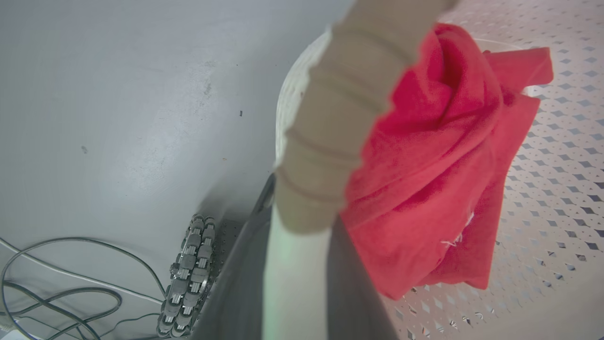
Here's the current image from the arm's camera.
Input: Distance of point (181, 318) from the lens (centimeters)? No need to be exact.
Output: 33 cm
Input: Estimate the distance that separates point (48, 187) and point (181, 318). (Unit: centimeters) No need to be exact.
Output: 34 cm
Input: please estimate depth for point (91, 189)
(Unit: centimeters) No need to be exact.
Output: 41 cm
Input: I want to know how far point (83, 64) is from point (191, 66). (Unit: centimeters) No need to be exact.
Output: 17 cm
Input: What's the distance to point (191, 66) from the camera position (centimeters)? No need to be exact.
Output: 39 cm
